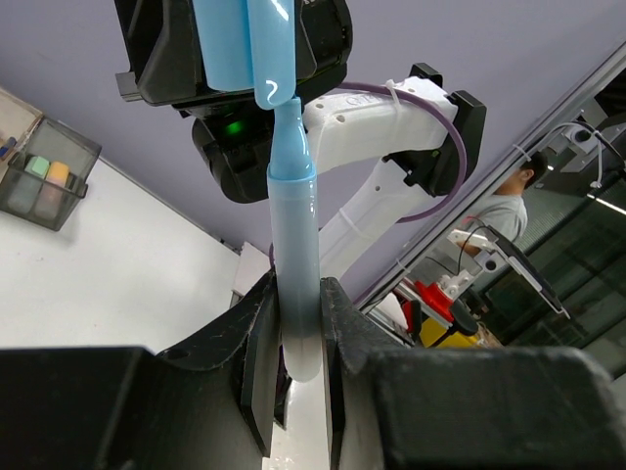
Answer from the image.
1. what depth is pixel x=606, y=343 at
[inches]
162.8 in.
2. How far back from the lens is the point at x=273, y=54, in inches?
3.3 in.
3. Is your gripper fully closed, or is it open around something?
Partly open, around an object
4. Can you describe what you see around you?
Two black gripper fingers are in front of me with a slim, pale blue and white tube-like object between them, and its upper end meets the light blue fingers of another robot arm. That arm is white and black with a purple cable, and beside it is a white surface with a dark mesh holder. On the right, a person and more equipment can be seen in the background.
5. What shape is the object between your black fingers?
It is a long, slim cylinder that narrows toward the top and has a rounded bottom end.
